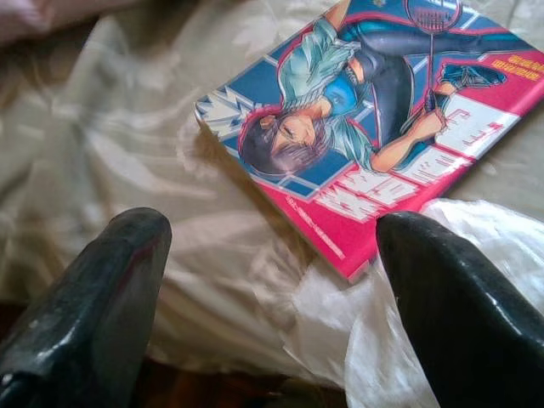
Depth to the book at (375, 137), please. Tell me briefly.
From where the picture was taken, the book at (375, 137) is about 22.3 cm away.
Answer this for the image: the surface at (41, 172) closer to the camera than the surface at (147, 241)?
No
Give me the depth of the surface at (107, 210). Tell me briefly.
Measured from the camera, the surface at (107, 210) is 24.5 cm away.
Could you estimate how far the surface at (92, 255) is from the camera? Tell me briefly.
In this image, the depth of the surface at (92, 255) is roughly 6.7 cm.
